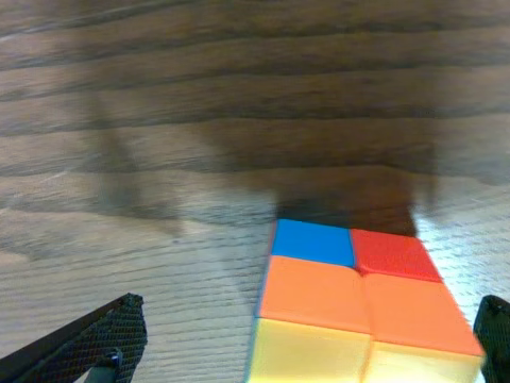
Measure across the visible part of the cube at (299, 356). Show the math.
True size ≈ 2.3 cm
Edges: (253, 349), (364, 366)
Apparent size = √((364 − 253)² + (366 − 349)²) = 112 px
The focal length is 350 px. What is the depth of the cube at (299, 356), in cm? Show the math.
Distance from the camera = focal length × true size / apparent size = 350 × 2.3 / 112 = 7.2 cm
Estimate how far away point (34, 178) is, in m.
0.114
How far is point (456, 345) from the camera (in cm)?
7.2
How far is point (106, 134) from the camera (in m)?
0.108
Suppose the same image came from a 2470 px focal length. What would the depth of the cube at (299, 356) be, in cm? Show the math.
Distance from the camera = focal length × true size / apparent size = 2470 × 2.3 / 112 = 50.7 cm
